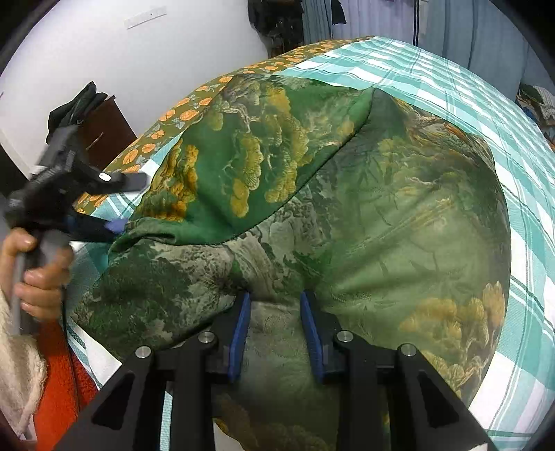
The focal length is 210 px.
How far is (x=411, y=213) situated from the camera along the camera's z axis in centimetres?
13.4

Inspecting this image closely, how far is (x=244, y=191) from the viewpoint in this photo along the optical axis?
0.148m

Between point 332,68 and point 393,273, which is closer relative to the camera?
point 393,273

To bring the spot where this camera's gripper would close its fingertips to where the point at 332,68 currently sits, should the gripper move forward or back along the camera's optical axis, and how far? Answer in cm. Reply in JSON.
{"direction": "forward", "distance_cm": 25.6}

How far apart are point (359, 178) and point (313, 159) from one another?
3.8 centimetres

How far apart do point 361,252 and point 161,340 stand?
5.39 inches

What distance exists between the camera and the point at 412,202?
13.6 cm

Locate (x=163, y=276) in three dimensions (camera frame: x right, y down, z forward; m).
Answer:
(-0.065, 0.023, 0.113)

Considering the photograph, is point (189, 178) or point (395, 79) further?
point (395, 79)

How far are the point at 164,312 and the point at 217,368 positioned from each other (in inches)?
2.37

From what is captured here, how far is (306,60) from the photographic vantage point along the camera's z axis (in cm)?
43.4

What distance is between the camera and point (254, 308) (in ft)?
0.399

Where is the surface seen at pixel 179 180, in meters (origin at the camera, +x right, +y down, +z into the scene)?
(-0.073, -0.045, 0.150)

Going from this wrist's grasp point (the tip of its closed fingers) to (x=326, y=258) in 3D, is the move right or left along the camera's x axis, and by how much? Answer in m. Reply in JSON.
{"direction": "right", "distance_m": 0.033}

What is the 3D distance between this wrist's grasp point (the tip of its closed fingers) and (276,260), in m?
0.023

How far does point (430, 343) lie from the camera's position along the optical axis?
0.095m

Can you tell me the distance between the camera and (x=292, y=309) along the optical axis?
0.121 m

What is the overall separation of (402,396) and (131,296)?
5.79 inches

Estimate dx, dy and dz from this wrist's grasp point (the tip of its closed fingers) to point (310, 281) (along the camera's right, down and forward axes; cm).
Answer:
(2.2, -1.0, 0.1)

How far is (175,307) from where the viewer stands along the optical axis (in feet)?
0.363

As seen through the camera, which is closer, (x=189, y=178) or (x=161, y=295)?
(x=161, y=295)

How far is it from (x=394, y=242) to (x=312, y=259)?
2.32 inches

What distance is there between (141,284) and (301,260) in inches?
4.01

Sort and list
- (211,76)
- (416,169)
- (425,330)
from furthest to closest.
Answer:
(211,76)
(416,169)
(425,330)

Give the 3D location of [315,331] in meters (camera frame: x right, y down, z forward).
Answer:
(0.019, 0.042, 0.088)

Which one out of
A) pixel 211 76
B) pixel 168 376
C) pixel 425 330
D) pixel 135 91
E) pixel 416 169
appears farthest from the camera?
pixel 211 76

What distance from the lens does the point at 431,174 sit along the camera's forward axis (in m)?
0.139
